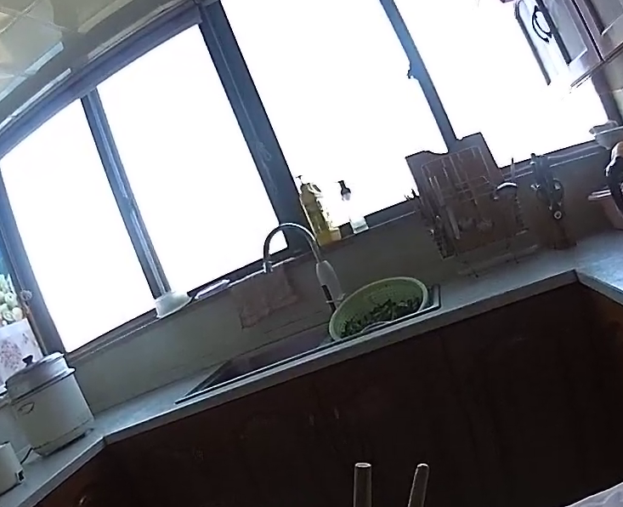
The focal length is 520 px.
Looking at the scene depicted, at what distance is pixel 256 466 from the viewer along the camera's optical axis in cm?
125.9

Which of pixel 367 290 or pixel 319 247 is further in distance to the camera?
pixel 319 247

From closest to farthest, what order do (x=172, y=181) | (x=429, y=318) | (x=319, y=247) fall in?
(x=429, y=318)
(x=319, y=247)
(x=172, y=181)

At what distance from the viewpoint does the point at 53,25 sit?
165.6 cm

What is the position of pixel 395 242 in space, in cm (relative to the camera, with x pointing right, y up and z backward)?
(27.2, 4.1, -170.2)

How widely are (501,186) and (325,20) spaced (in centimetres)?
92.0

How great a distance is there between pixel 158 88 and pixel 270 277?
0.921 m

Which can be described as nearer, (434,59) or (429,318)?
(429,318)

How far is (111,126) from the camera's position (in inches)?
79.47

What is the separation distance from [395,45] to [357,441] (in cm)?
140.1

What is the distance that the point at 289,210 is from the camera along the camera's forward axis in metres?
1.905

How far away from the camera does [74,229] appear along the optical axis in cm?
207.4

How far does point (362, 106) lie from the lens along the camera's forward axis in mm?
1860

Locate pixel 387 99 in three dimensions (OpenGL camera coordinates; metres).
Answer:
(0.261, 0.569, -1.846)

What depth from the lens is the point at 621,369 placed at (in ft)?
2.930

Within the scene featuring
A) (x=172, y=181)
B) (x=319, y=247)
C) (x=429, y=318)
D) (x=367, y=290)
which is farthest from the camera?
(x=172, y=181)

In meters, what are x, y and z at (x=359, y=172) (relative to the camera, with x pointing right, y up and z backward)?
(0.165, 0.295, -1.865)

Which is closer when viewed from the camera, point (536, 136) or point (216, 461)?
point (216, 461)

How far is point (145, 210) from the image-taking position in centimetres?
202.0

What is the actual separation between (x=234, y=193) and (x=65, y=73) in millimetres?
958

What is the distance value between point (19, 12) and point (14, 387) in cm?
124.9

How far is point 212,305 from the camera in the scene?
1.843m

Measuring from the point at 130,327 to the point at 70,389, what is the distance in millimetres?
442
